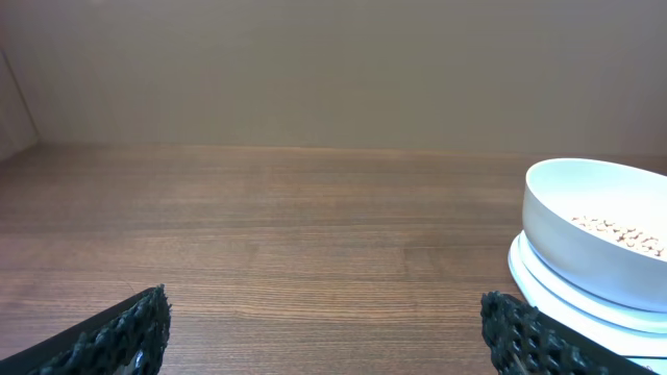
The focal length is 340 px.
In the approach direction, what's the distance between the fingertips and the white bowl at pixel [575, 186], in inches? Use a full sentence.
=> The approach-axis offset between the TCP and the white bowl at pixel [575, 186] is 9.9 in.
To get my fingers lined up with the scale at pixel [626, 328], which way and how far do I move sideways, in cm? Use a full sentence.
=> With respect to the gripper tips, the lateral displacement of the scale at pixel [626, 328] is 23.1 cm to the right.
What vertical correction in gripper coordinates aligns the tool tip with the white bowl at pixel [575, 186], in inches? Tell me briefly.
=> Go 3.3 in down.
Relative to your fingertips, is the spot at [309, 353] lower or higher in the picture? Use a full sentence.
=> In the picture, the spot at [309, 353] appears lower than the fingertips.
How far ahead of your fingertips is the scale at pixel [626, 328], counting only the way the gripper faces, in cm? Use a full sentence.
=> The forward offset of the scale at pixel [626, 328] from the gripper's fingertips along the gripper's pointing direction is 11.9 cm.
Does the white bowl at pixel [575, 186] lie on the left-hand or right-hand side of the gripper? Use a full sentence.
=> From the hand's current position, the white bowl at pixel [575, 186] is to the right.
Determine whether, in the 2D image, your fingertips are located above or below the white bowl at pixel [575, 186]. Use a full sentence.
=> In the 2D image, the fingertips are below the white bowl at pixel [575, 186].
